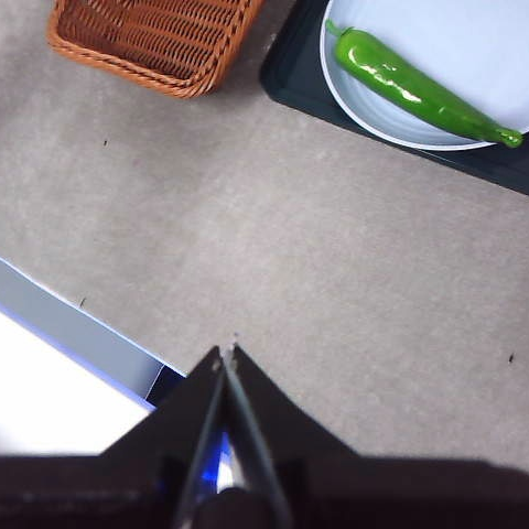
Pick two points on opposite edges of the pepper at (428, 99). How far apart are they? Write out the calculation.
Real span ≈ 13.7 cm
Edges: (337, 39), (491, 141)
Span in pixels = sqrt((491 - 337)^2 + (141 - 39)^2) = 185 px
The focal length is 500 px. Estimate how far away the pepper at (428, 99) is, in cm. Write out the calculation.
Distance from the camera = focal length * real span / span in pixels = 500 * 13.7 / 185 = 37.0 cm
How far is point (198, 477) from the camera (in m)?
0.086
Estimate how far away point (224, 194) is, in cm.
43.2
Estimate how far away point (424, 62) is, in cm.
38.7
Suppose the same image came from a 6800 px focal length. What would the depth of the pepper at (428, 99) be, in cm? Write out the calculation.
Distance from the camera = focal length * real span / span in pixels = 6800 * 13.7 / 185 = 503.6 cm
